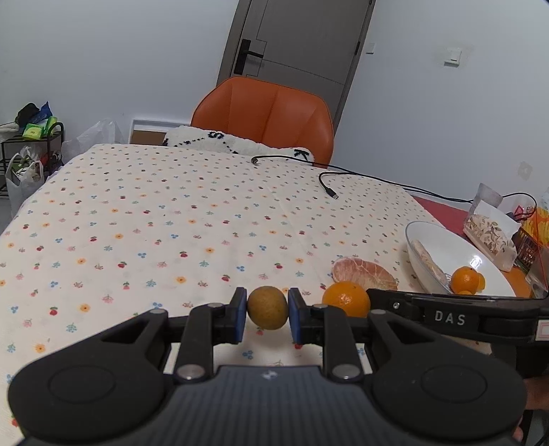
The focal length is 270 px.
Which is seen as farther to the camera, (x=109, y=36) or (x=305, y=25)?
(x=305, y=25)

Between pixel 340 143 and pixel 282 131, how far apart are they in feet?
3.266

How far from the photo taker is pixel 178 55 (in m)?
1.275

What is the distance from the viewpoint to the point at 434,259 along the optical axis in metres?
0.331

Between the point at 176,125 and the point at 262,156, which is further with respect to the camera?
the point at 176,125

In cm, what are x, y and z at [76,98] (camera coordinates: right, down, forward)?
(-123.4, -79.6, 118.3)

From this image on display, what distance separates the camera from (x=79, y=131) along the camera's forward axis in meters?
1.302

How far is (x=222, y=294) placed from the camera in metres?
0.198

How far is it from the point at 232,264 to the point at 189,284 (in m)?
0.046

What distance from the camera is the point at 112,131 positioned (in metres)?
1.223

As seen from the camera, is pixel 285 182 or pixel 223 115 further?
pixel 223 115

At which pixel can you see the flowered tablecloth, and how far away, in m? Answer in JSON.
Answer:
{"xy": [165, 225], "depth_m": 0.253}

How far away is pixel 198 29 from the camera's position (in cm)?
121.5

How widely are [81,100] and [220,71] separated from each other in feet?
2.985

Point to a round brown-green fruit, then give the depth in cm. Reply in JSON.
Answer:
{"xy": [267, 301], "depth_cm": 13.2}

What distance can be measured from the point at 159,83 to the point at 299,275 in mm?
1585

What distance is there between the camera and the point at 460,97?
33.29 inches

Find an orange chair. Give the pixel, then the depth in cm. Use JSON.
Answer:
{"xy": [265, 114], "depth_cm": 87.1}

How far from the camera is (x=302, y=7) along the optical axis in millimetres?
1267

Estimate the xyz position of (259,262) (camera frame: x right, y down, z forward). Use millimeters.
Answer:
(-14, 36, 244)
